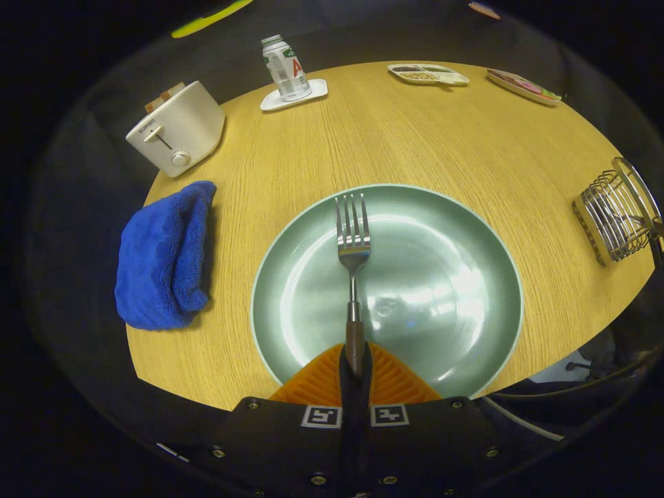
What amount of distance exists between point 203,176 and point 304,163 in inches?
6.94

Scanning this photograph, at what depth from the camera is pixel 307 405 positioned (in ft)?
0.21

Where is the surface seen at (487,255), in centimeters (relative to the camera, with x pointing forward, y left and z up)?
(14.9, -12.5, -0.6)

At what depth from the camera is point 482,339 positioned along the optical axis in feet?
0.42

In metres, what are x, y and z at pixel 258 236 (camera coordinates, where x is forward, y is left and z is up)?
(0.219, 0.076, 0.015)

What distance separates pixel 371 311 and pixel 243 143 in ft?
1.08

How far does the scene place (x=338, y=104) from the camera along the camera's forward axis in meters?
0.29

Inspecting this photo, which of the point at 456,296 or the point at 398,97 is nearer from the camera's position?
the point at 456,296

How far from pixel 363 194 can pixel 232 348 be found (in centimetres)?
20.3

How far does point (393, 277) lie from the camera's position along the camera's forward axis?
0.17 metres

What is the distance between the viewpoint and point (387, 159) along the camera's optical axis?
22.5 cm

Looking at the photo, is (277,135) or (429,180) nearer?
(429,180)

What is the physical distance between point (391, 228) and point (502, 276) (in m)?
0.10

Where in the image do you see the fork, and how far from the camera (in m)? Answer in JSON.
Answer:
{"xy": [353, 239], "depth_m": 0.167}

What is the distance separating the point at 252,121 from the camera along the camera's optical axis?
0.33m

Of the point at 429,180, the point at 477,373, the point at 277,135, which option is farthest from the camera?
the point at 277,135

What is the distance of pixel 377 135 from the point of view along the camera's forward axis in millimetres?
245

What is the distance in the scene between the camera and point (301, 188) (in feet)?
0.76
